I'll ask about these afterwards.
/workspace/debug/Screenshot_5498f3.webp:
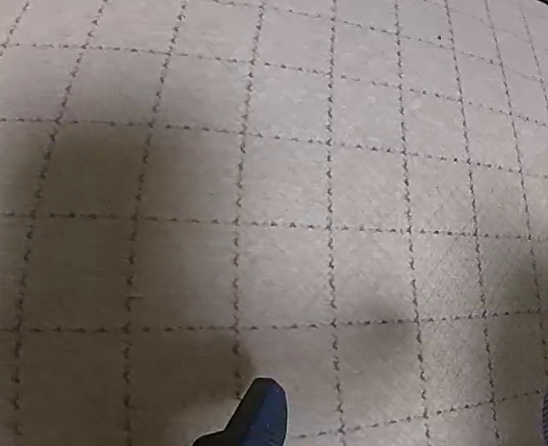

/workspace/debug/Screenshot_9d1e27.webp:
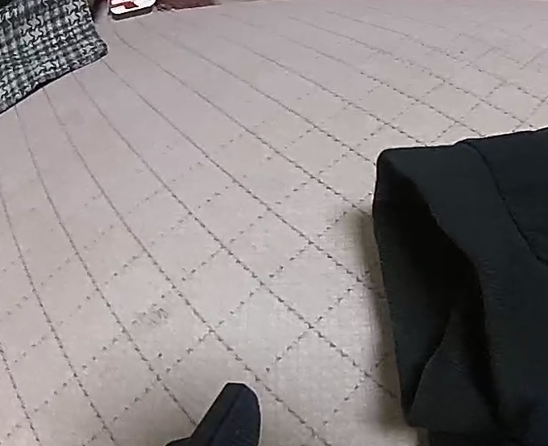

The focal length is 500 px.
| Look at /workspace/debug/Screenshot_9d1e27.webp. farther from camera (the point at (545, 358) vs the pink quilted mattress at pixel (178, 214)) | the pink quilted mattress at pixel (178, 214) |
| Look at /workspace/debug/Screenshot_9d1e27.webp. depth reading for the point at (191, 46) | 0.459 metres |
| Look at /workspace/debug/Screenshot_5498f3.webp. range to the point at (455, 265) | 0.188 metres |
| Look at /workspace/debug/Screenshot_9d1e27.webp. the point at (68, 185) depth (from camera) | 0.330 metres |
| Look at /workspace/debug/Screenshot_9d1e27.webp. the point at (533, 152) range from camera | 0.194 metres |
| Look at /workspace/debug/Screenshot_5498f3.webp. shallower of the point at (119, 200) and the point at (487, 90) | the point at (119, 200) |
